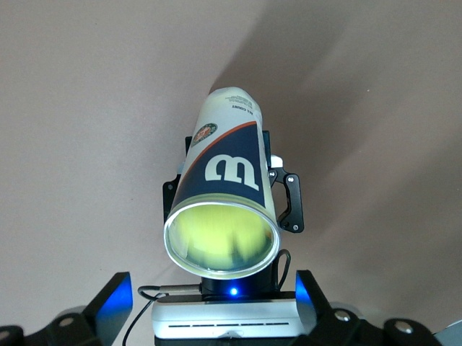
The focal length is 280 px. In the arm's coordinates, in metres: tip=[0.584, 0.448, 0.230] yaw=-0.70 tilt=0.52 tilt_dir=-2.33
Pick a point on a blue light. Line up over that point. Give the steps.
Blue light: pixel (234, 291)
Going straight down, the gripper lands at: (217, 231)
Offset right in the picture: about 0.011 m
Offset up in the picture: about -0.051 m
Picture right, in the arm's axes = (cos(yaw), sin(yaw)) = (cos(-0.70), sin(-0.70)) = (0.765, -0.644)
Picture up, in the arm's axes = (-sin(yaw), cos(yaw)) = (0.644, 0.765)
Move = offset right * picture right + offset up * picture up = 0.011 * (0.765, -0.644) + (-0.051) * (0.644, 0.765) = (-0.024, -0.046) m
Goal = tip + move = (0.584, 0.448) + (-0.024, -0.046) = (0.560, 0.402) m
Length of the move = sqrt((-0.024)^2 + (-0.046)^2) = 0.052 m
Lined up to begin with (within 0.02 m)? 0.052 >= 0.02, so no
